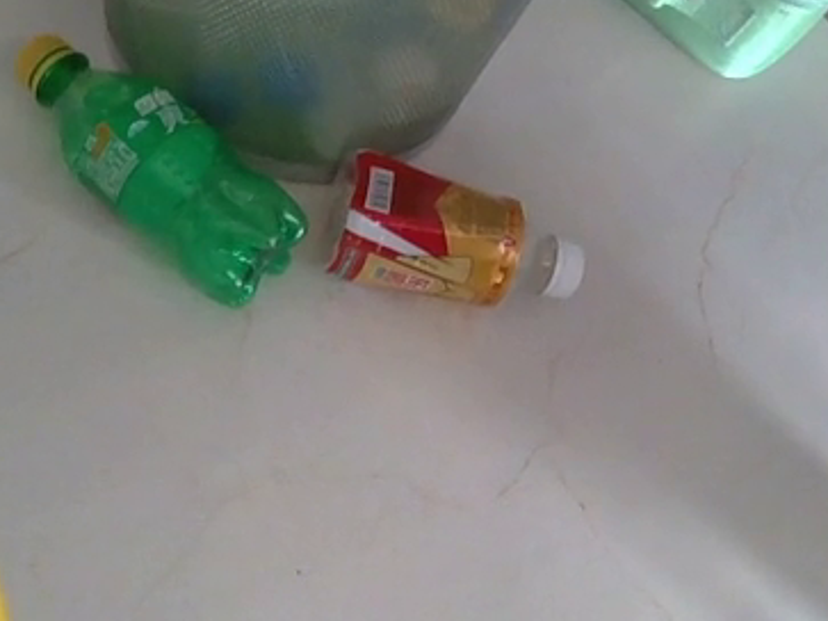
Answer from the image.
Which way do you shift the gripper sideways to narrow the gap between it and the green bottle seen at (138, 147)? Left.
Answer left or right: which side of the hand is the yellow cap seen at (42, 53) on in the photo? Left.
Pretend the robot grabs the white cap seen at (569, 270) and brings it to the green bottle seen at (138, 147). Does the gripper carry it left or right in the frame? Left.
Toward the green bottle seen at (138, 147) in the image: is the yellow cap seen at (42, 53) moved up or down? Down.
